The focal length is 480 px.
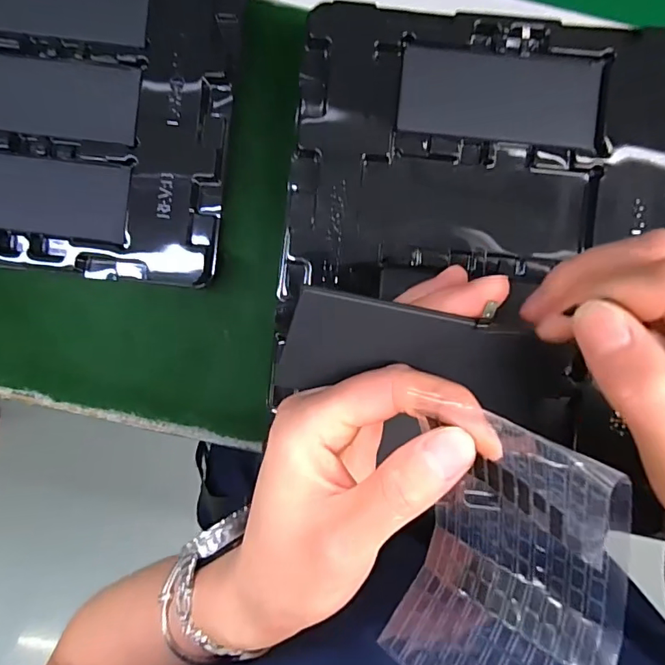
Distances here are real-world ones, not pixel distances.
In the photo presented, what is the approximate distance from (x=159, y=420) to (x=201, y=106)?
0.207m

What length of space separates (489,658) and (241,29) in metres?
0.337

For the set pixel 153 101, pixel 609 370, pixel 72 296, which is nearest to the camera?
pixel 609 370

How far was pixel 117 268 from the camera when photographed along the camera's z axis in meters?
0.301

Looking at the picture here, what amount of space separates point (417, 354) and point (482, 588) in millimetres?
84

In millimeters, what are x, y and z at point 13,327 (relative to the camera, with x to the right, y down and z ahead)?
(-212, -5, 315)

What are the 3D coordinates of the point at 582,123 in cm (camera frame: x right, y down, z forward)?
(13.8, -11.7, 25.6)

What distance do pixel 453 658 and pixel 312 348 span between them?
113mm

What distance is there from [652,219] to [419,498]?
209 mm

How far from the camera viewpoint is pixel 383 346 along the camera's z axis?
18.7 cm

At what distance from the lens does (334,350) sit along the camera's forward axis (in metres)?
0.185

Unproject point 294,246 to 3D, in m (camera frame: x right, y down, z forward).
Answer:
(-0.022, -0.049, 0.260)

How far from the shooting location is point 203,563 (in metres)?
0.244

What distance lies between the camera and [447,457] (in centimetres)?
16.5

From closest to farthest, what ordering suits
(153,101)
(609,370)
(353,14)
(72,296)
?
1. (609,370)
2. (353,14)
3. (153,101)
4. (72,296)

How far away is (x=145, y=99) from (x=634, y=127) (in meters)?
0.284

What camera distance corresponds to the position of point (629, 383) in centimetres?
14.5

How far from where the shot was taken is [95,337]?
1.058 feet

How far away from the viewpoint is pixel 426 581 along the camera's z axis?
0.629 ft

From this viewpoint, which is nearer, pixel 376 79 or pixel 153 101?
pixel 376 79

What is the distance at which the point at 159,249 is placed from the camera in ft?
0.962

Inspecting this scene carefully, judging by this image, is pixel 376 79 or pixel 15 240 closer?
pixel 376 79

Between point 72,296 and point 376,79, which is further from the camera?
point 72,296
